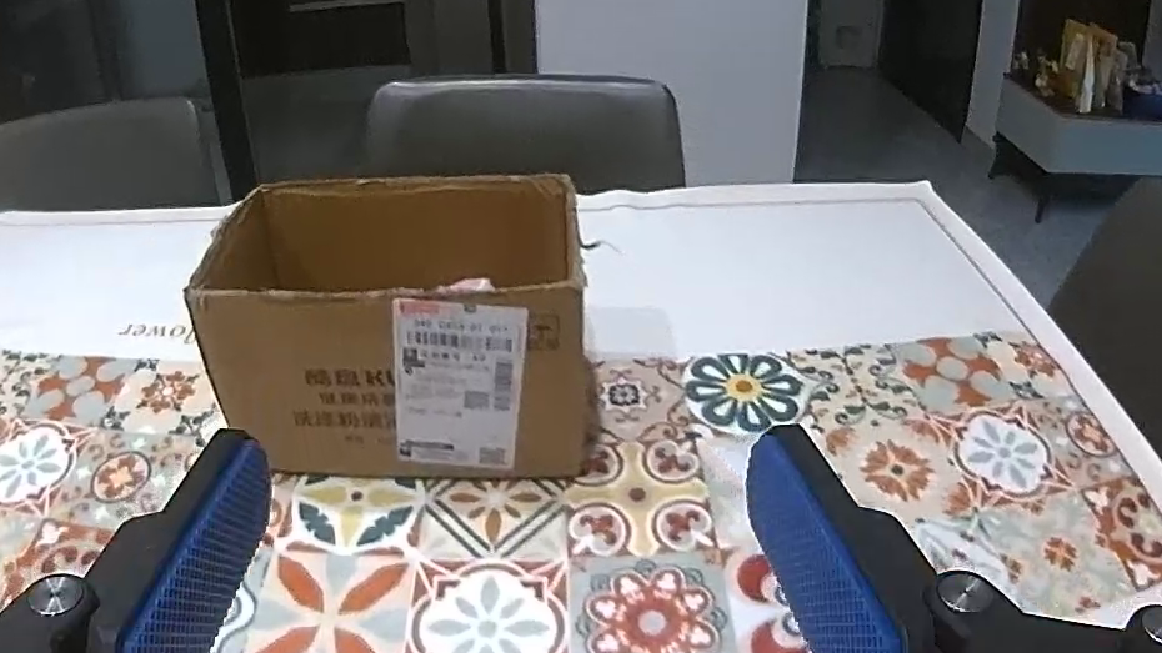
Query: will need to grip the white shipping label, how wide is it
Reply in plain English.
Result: Close to 71 millimetres.
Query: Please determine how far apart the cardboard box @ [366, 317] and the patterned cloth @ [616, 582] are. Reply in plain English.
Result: Around 207 millimetres.
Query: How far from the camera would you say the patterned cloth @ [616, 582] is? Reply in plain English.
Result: I'd say 403 millimetres.
